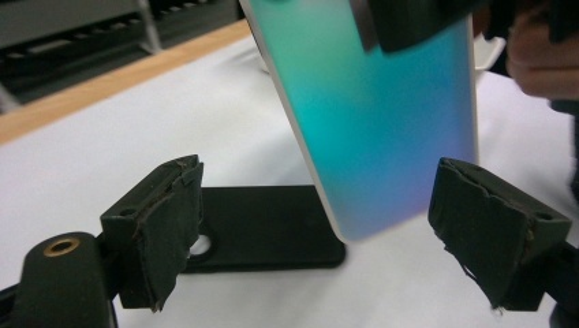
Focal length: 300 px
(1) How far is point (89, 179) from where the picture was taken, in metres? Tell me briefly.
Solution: Relative to the camera, point (89, 179) sits at a depth of 0.280 metres.
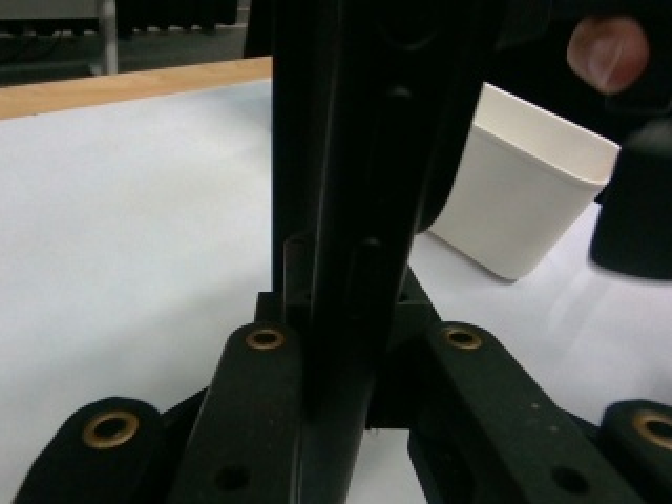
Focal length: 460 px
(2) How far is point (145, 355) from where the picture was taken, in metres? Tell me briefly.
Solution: Relative to the camera, point (145, 355) sits at a depth of 0.220 metres.
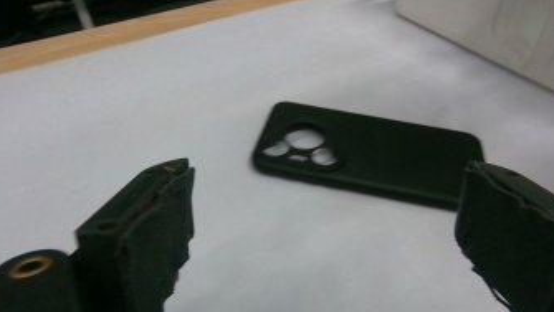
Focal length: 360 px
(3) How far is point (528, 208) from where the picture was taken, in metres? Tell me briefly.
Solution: Relative to the camera, point (528, 208) sits at a depth of 0.073 metres.
